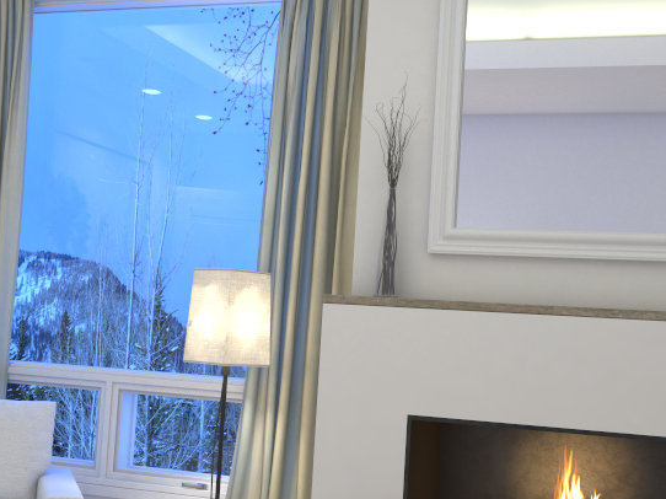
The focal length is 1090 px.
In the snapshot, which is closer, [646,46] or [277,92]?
[646,46]

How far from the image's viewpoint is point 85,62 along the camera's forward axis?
4430 mm

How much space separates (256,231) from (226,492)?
97 cm

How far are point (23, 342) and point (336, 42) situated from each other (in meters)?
1.76

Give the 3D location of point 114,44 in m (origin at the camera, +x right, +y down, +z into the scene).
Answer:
(-0.89, -0.83, 4.39)

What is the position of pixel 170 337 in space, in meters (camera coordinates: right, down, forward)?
(-0.63, 0.34, 4.20)

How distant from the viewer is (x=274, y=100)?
4022 millimetres

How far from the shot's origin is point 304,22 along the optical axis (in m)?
3.98

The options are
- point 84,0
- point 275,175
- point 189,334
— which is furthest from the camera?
point 84,0

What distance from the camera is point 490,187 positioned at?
11.1 ft

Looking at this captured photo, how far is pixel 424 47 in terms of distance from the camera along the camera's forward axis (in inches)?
138

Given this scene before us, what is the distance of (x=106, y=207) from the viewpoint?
14.2ft

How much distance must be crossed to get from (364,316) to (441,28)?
0.94 metres

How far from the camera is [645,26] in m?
3.29

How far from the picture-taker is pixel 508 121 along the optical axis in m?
3.39

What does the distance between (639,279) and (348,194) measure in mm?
1100

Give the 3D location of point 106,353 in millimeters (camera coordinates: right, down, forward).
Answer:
(-897, 411, 4279)

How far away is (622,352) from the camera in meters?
3.14

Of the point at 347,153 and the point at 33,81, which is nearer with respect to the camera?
the point at 347,153

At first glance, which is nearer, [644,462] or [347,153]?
[644,462]

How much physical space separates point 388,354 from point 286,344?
61 cm

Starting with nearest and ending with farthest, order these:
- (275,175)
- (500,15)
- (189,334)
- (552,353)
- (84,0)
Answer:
(552,353), (500,15), (189,334), (275,175), (84,0)

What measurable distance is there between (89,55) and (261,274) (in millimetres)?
1384
